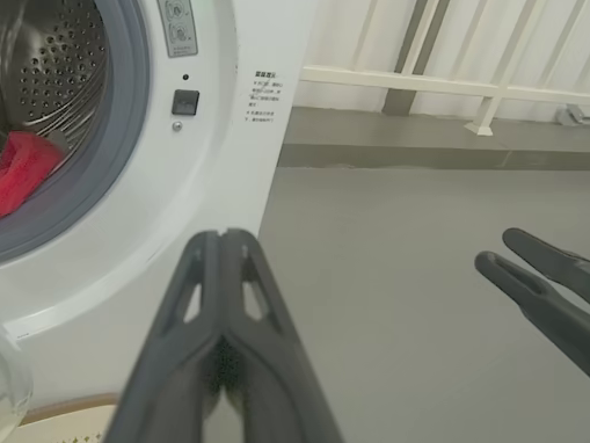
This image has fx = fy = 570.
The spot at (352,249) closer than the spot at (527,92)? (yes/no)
yes
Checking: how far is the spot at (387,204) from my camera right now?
I'd say 1.52 m.
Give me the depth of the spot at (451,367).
I'd estimate 1.07 m.
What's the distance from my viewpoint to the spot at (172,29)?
Looks like 0.40 m.
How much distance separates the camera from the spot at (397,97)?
The spot at (397,97) sits about 1.78 m away.
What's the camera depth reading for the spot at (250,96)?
Around 0.45 m.
